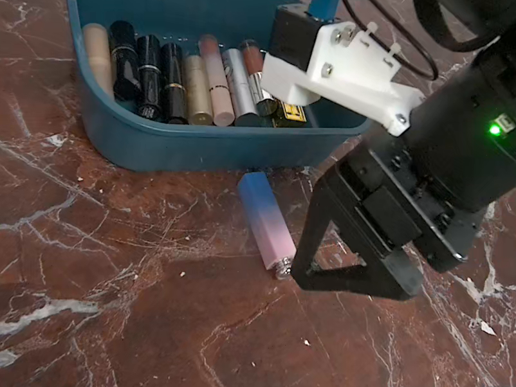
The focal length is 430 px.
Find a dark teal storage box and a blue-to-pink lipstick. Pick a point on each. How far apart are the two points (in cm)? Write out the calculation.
Dark teal storage box: at (205, 150), depth ≈ 30.4 cm
Blue-to-pink lipstick: at (266, 224), depth ≈ 32.2 cm
Gap across the image ≈ 6.7 cm
Depth gap = 32.2 - 30.4 = 1.8 cm
Total distance = sqrt(gap across the image^2 + depth gap^2) = sqrt(6.7^2 + 1.8^2) = 6.9 cm
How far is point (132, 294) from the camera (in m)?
0.268
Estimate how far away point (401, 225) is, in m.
0.192
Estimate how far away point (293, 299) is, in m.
0.318
